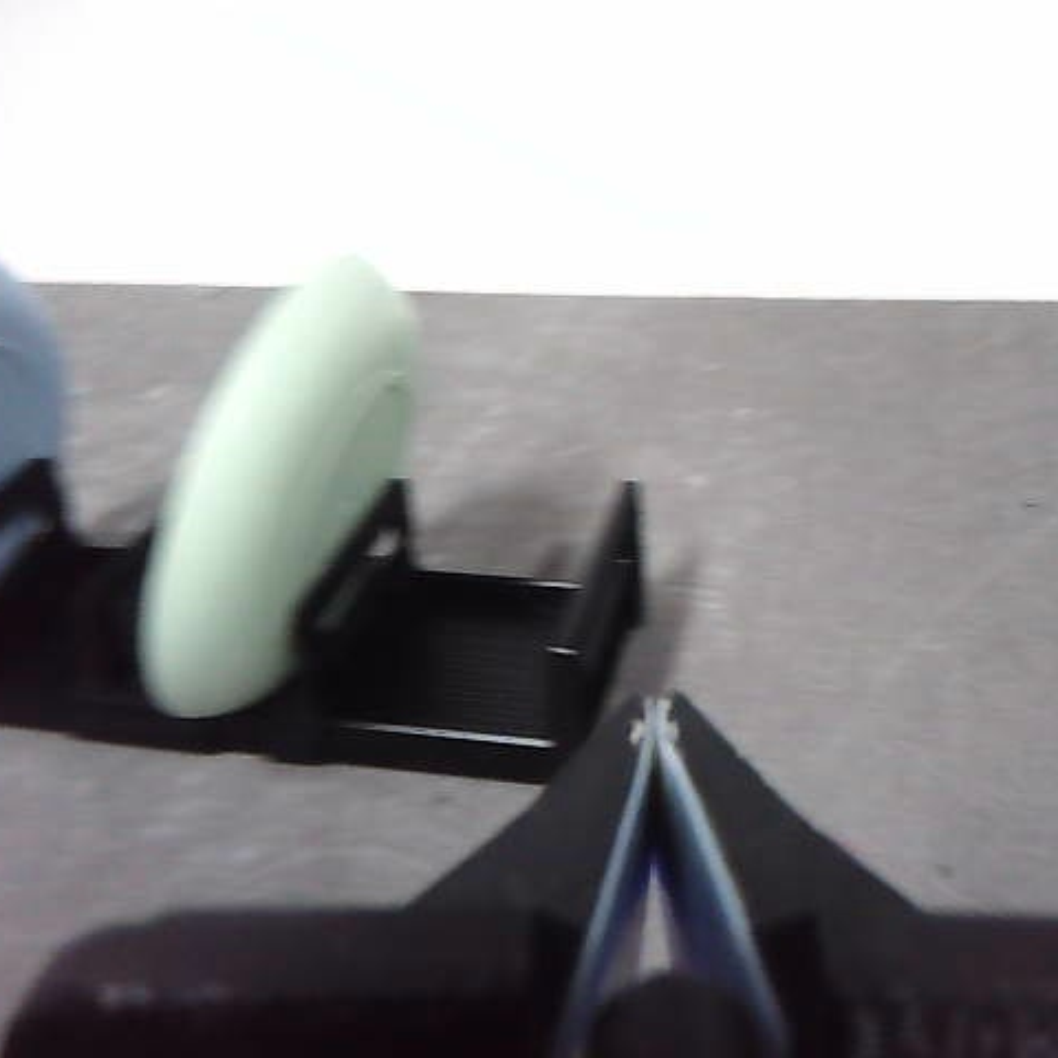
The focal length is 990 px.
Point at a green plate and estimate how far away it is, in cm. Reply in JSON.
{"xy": [276, 508], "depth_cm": 34.0}
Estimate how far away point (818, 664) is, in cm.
45.6
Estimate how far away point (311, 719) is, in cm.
41.0
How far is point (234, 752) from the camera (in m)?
0.430
